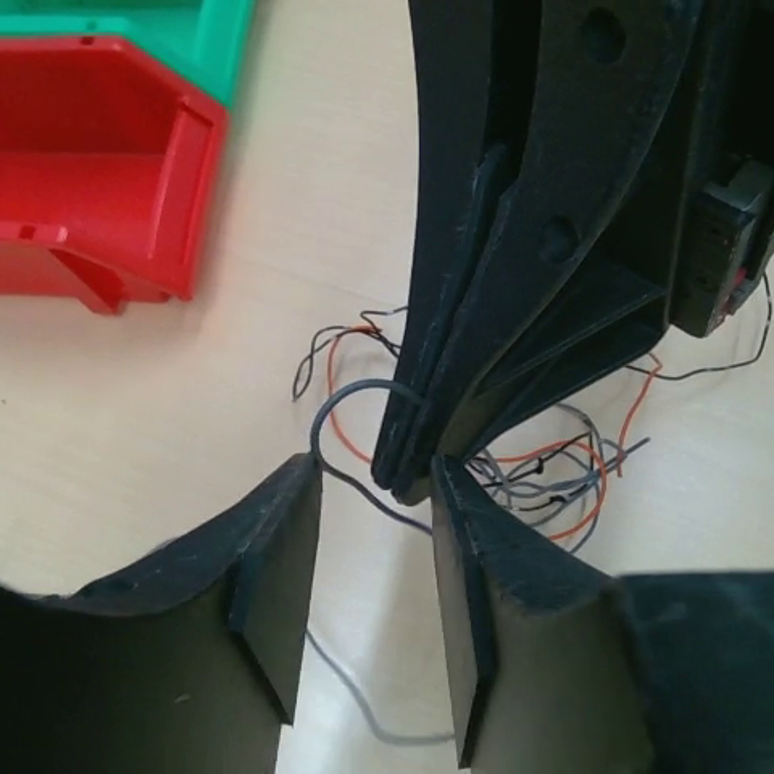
**Question:** Exercise: find the lateral displacement from the fingertips to the green plastic bin near (197, 36).
**Answer:** 10.7 cm to the left

**Question:** Determine the left-right offset of the red plastic bin near (47, 165) from the fingertips.
**Answer:** 20.9 cm to the left

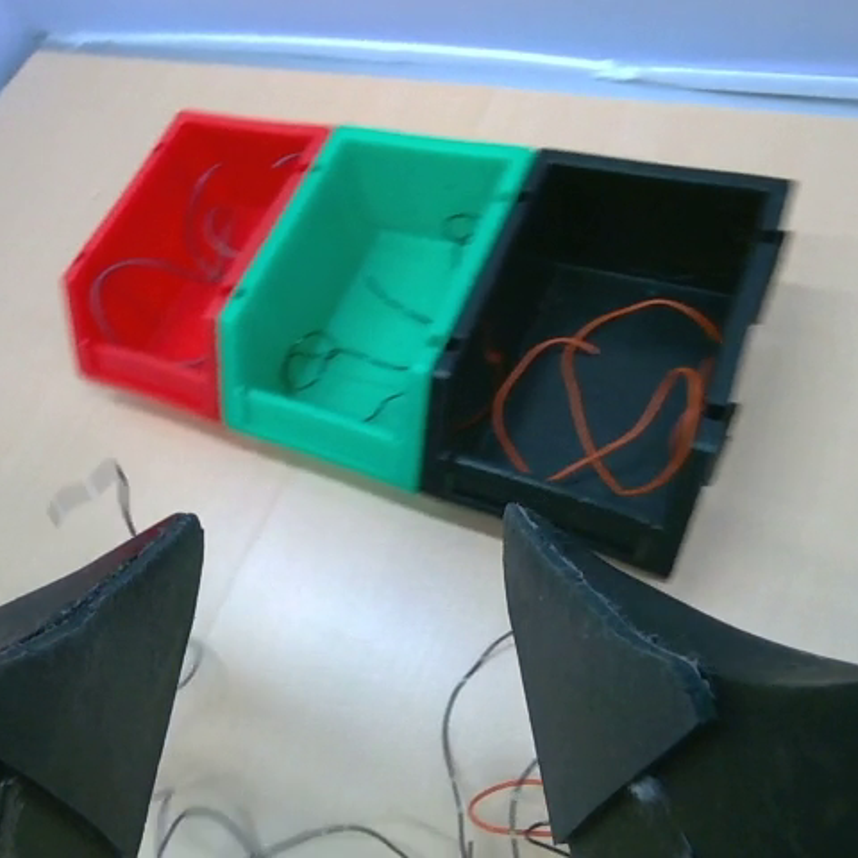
**Question:** Exercise: find the lateral displacement from the fingertips to the red plastic bin near (170, 251).
**Answer:** 12.9 cm to the left

**Question:** Determine the left-right offset of the black bin near (605, 236) from the fingertips.
**Answer:** 13.0 cm to the right

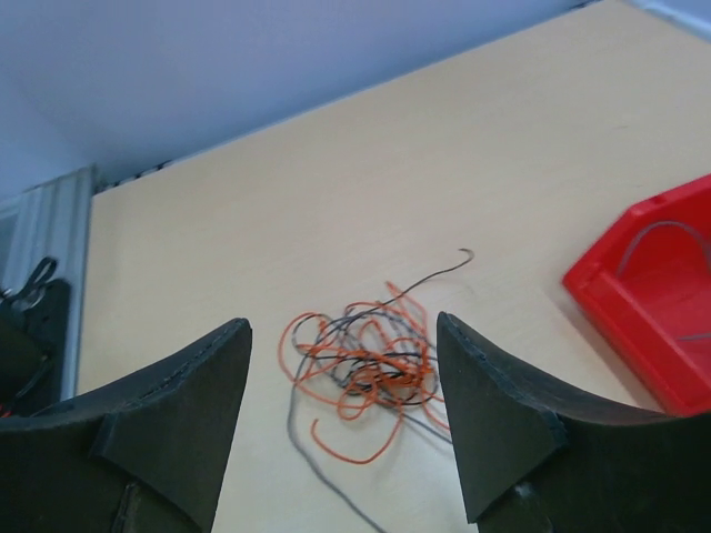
**Question:** Exercise: find the lateral displacement from the fingertips to the red plastic bin near (640, 283).
**Answer:** 20.9 cm to the right

